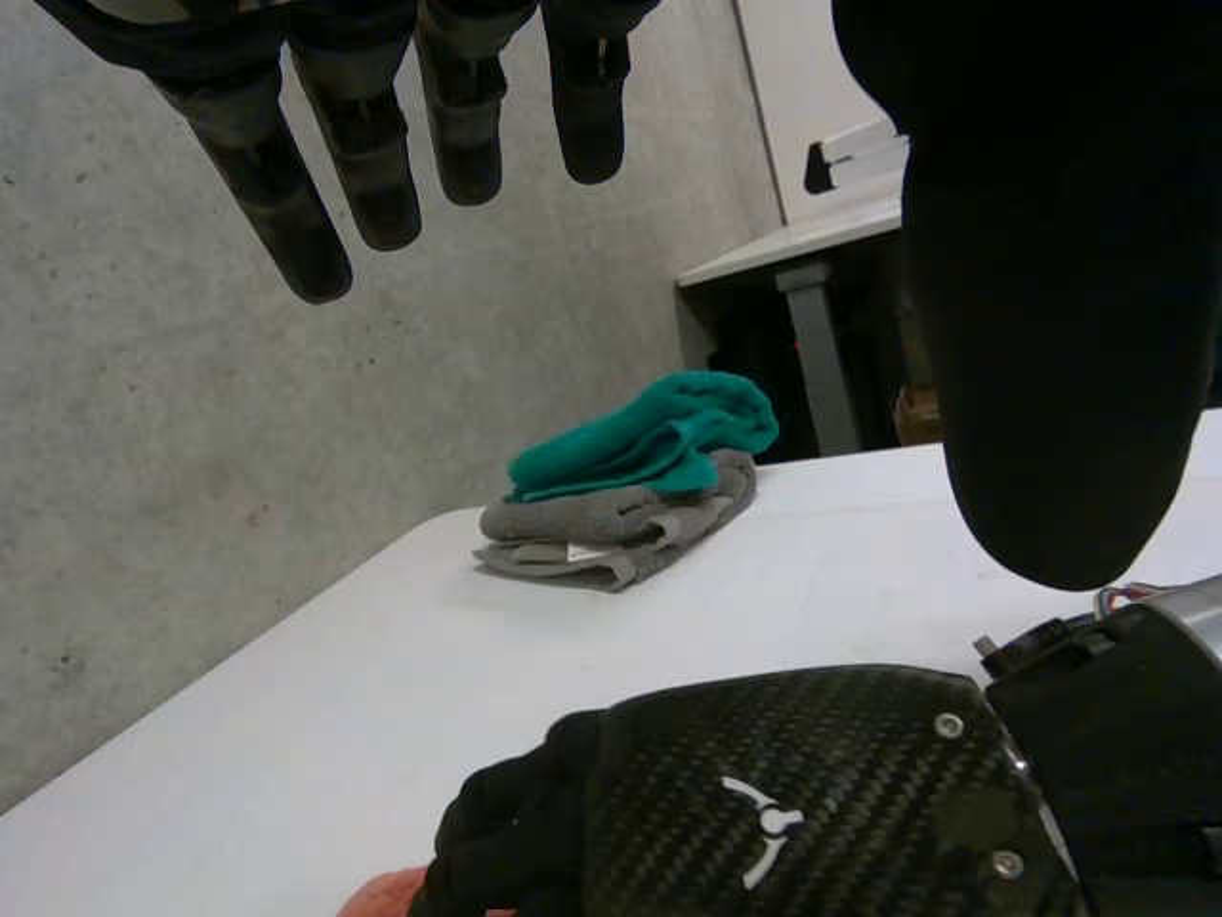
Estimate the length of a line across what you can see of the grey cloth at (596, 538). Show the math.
True size ~ 24.2 cm
Opposite edges: (487, 565), (750, 501)
Size in the image = sqrt((750 - 487)**2 + (565 - 501)**2) = 271 px
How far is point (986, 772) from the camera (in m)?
0.145
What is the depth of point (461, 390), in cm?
105.6
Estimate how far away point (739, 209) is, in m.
2.241
